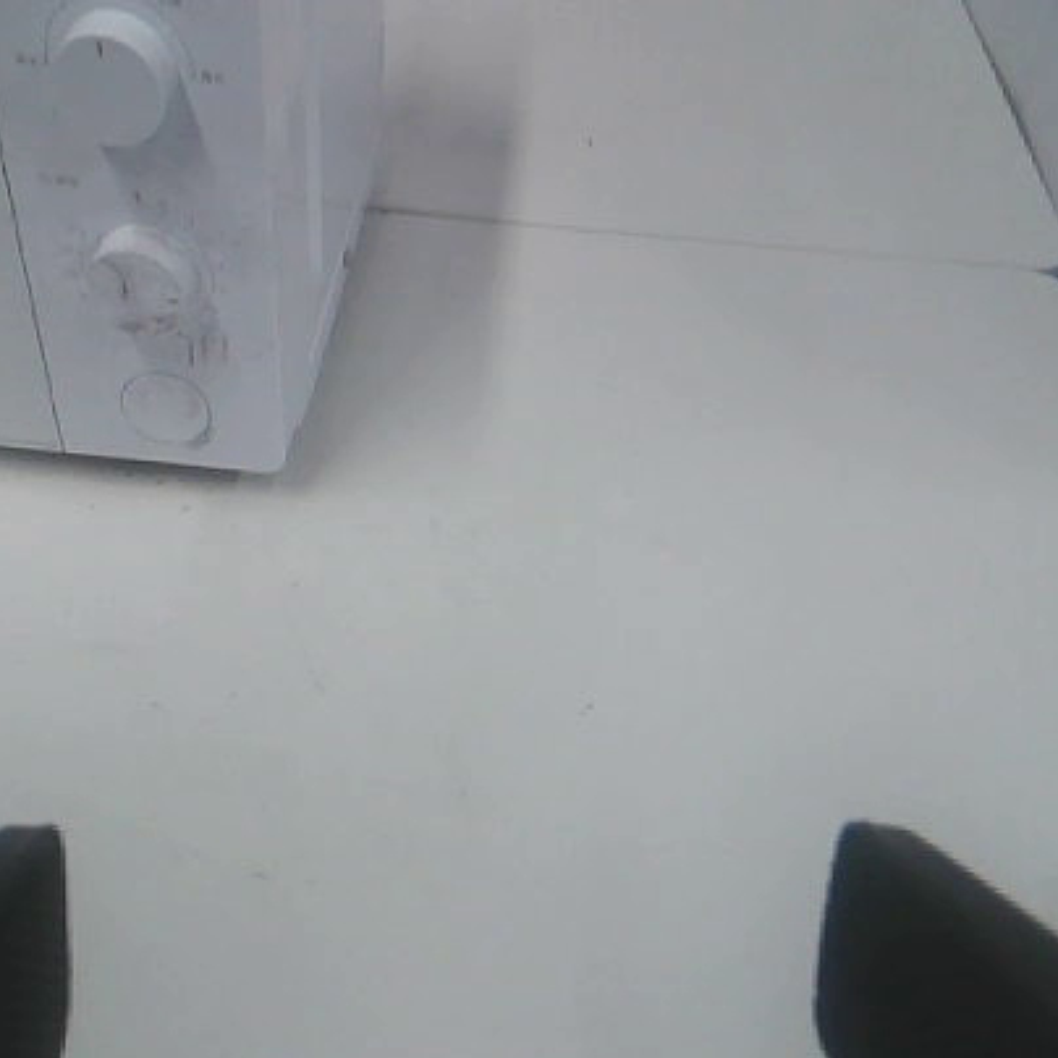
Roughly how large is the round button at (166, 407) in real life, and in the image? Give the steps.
Actual span ≈ 3.6 cm
Opposite edges: (121, 402), (209, 413)
Span in the image = √((209 - 121)² + (413 - 402)²) = 89 px
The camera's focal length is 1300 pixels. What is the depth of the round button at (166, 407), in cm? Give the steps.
Depth = focal length × actual span / span in the image = 1300 × 3.6 / 89 = 52.6 cm
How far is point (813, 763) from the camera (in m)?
0.471
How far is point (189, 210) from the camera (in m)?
0.457
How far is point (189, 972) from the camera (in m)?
0.403
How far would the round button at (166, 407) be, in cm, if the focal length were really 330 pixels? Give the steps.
Depth = focal length × actual span / span in the image = 330 × 3.6 / 89 = 13.3 cm
